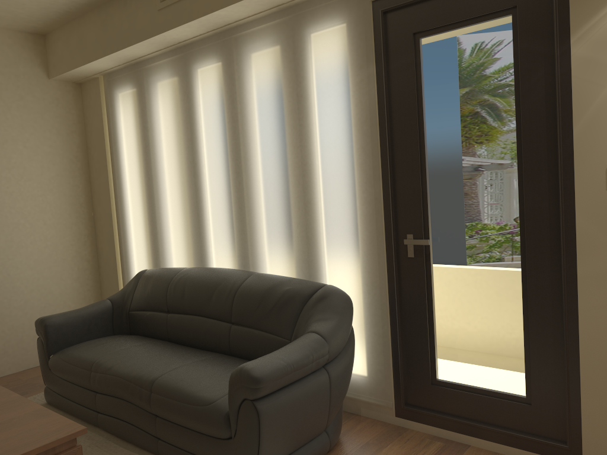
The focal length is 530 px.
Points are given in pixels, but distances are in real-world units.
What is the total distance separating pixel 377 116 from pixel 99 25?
2.59 m

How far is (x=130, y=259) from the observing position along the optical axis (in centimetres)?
480

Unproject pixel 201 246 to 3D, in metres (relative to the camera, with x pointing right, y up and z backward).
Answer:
(-0.80, -0.15, -4.11)

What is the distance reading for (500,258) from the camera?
2.69m

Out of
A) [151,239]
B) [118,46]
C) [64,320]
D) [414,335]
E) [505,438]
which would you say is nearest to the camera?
[505,438]

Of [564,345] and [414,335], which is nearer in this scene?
[564,345]

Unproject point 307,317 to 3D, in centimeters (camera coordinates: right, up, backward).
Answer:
(3, -51, -298)

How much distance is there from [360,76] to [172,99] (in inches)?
70.1

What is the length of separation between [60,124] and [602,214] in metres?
4.54

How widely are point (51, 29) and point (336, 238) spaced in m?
3.38

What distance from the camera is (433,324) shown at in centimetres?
296

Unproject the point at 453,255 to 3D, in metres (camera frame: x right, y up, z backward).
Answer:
(0.81, -0.15, -2.86)

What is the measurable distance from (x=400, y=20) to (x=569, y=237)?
4.75 feet

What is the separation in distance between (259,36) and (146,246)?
2.12 meters

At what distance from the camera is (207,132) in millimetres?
3938

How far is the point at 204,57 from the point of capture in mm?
3872

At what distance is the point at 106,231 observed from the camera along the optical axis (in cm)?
505

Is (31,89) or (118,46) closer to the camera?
(118,46)

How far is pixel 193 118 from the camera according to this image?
13.2 ft

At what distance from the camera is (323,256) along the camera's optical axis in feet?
11.0

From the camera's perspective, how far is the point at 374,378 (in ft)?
10.4

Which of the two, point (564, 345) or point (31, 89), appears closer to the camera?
point (564, 345)

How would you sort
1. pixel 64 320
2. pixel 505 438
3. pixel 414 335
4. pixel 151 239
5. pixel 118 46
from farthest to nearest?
pixel 151 239 > pixel 118 46 > pixel 64 320 > pixel 414 335 > pixel 505 438
